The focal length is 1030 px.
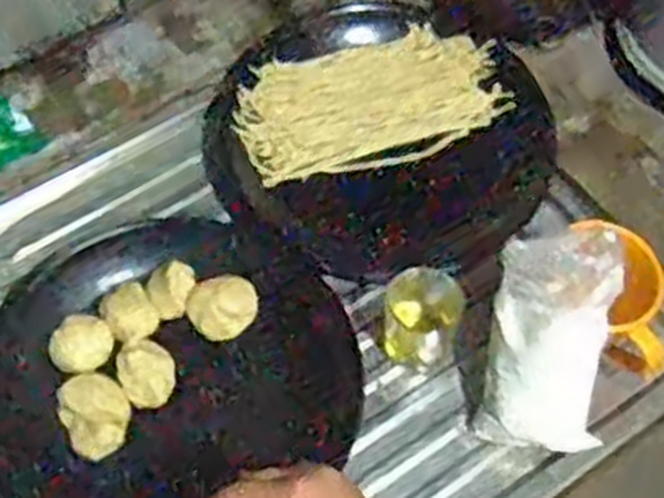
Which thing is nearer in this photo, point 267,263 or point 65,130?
point 267,263

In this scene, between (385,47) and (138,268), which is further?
(385,47)

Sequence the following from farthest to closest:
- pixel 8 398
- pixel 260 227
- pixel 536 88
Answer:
pixel 536 88 > pixel 260 227 > pixel 8 398

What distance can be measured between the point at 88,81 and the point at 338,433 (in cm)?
35.5

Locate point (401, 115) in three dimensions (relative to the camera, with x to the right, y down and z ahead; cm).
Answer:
(5.6, -10.7, 83.1)

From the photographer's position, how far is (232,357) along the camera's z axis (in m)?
0.714

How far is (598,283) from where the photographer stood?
659 millimetres

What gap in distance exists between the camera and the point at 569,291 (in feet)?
2.185

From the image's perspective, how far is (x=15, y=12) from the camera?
0.762 m

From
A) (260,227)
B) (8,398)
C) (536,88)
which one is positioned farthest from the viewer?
(536,88)

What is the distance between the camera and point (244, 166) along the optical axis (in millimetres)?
785

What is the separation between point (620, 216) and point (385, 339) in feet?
0.737

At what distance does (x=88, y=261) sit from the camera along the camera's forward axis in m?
0.738

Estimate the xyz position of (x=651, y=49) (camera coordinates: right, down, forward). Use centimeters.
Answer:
(25.4, -15.9, 82.8)

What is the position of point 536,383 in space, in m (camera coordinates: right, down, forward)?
(0.134, 0.089, 0.684)

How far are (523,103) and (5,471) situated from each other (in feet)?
1.579

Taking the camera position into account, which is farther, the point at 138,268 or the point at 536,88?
the point at 536,88

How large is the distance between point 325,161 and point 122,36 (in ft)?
0.646

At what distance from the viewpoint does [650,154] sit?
817 mm

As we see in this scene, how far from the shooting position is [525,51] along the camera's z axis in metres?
0.841

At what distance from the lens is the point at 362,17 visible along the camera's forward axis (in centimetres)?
85.1

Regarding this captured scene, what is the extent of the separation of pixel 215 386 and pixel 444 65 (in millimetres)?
331

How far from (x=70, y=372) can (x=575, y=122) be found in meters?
0.436
